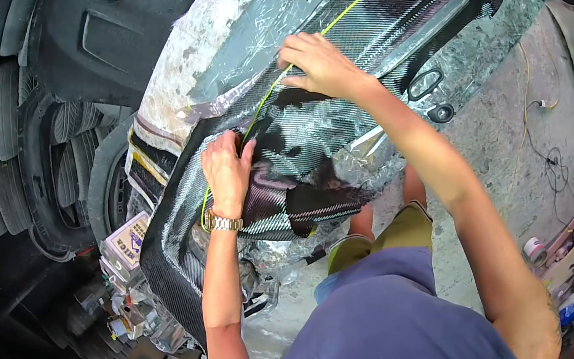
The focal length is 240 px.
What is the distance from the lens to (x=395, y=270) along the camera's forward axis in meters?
0.495

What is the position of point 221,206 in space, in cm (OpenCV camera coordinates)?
(-10.8, 4.3, 37.3)

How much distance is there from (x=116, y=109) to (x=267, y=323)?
2.223 meters

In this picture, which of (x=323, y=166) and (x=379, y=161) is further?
(x=323, y=166)

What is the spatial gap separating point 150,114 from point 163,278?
473 millimetres

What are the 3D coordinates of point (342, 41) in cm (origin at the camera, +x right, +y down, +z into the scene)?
(9.3, -24.1, 35.0)

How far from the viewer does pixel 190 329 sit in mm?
485

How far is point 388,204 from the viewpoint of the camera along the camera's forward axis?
1.259 metres

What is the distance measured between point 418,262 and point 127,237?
34.92 inches

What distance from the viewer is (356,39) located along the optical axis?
1.123 ft

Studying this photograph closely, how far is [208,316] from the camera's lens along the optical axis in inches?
12.82

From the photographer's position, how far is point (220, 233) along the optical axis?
1.191ft

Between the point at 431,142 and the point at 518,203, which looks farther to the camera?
the point at 518,203

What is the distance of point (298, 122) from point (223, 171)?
196 mm

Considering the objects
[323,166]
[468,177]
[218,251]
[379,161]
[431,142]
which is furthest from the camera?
[323,166]

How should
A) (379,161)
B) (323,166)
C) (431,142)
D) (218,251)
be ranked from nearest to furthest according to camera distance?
(431,142) → (218,251) → (379,161) → (323,166)

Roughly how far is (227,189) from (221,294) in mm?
174

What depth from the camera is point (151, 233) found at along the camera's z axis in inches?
19.00

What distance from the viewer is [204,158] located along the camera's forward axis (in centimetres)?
39.8

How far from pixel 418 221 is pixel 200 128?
653 millimetres

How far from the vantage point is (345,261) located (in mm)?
710

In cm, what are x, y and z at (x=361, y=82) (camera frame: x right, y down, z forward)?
(10.7, -14.2, 30.7)
